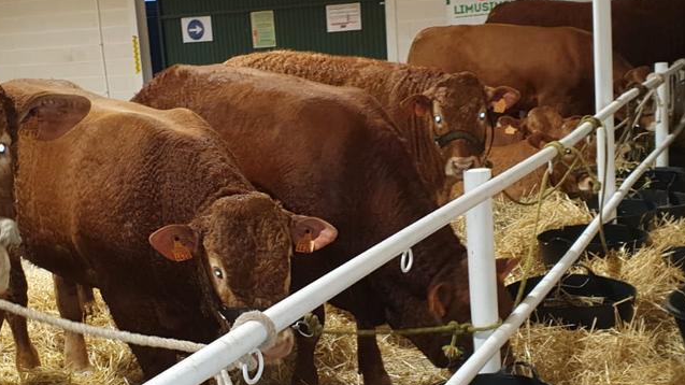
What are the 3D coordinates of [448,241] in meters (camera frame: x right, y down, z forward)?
(0.40, 0.19, 3.52)

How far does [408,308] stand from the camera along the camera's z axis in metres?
3.50

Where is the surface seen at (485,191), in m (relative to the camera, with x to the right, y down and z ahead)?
(0.41, 0.00, 2.69)

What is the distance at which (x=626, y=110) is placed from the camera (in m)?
7.47

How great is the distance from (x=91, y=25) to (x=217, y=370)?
38.6 feet

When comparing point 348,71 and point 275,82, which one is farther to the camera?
point 348,71

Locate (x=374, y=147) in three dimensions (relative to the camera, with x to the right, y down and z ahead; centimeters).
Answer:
(13, -18, 377)

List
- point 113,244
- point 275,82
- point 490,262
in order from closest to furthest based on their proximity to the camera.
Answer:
point 490,262 → point 113,244 → point 275,82

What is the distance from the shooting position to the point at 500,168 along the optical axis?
6914 mm

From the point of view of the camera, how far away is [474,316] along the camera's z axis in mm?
2795

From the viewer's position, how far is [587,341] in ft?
12.5

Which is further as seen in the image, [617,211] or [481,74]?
[481,74]

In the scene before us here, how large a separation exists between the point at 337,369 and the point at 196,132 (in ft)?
4.06

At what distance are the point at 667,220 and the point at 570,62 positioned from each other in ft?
8.62

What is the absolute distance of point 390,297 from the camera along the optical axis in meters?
3.53

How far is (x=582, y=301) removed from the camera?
4.23 meters

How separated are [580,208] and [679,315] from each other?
2679mm

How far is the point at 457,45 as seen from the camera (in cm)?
833

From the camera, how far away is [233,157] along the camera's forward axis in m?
3.67

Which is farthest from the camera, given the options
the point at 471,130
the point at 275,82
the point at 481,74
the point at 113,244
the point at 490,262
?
the point at 481,74

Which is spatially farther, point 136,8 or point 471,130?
point 136,8

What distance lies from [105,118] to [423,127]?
226 centimetres

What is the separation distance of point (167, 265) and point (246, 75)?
1321 millimetres
